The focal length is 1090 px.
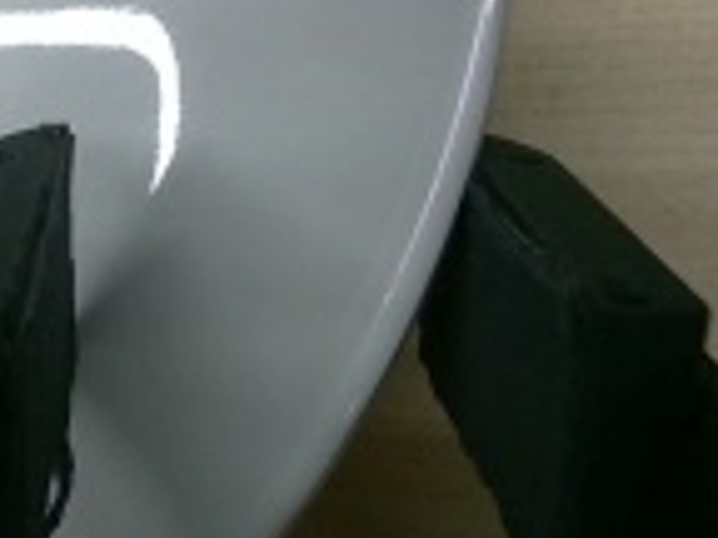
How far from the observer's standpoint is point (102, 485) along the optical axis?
0.294 ft

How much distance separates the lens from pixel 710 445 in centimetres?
7.4

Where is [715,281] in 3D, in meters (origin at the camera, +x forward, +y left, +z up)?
(0.140, -0.041, -0.001)

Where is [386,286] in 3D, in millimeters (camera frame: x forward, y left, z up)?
(90, -2, -1)

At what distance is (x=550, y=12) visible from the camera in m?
0.151

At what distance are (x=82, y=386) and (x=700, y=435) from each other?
49 millimetres

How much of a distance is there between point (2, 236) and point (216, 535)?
0.028 m

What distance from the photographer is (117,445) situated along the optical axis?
0.298ft

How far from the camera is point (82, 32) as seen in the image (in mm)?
116

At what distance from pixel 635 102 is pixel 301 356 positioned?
7.5 centimetres

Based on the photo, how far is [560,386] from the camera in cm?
7.7

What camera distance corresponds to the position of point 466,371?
0.092 m

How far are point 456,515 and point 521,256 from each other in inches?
2.41

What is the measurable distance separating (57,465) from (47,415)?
1.2 centimetres

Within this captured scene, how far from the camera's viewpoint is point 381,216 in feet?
0.299

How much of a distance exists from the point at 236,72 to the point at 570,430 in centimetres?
4.6

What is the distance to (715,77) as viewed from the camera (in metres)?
0.146

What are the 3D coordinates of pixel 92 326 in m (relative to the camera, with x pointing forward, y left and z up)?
(0.097, 0.024, -0.005)
